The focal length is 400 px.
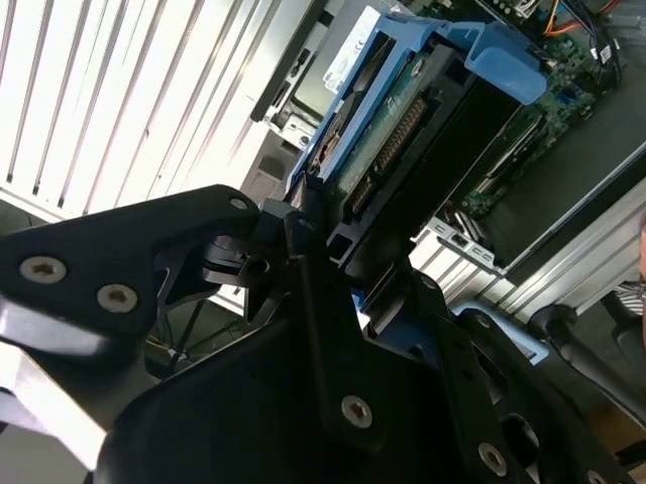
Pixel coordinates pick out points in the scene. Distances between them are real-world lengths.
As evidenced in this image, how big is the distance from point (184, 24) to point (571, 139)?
1.678 ft

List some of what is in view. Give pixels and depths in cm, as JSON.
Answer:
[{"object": "disk", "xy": [388, 121], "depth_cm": 13.2}]

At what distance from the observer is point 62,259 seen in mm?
70

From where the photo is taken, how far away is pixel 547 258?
17.67 inches

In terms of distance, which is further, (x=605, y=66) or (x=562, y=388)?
(x=562, y=388)

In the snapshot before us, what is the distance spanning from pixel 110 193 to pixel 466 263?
588 mm

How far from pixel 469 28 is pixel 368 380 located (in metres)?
0.100

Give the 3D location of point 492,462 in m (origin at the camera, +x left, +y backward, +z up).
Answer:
(-0.030, -0.069, -0.039)

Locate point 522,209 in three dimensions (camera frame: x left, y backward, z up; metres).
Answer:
(-0.259, -0.514, 0.040)

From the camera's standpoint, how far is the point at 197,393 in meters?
0.062

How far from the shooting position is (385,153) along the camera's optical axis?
0.401 feet

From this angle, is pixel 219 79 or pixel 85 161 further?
pixel 85 161

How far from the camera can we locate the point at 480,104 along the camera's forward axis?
10.8 cm

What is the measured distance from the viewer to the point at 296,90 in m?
0.380

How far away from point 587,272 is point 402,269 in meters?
0.683

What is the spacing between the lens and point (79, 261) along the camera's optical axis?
0.071 m

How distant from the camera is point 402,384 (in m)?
0.083

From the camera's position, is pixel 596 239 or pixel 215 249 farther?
pixel 596 239
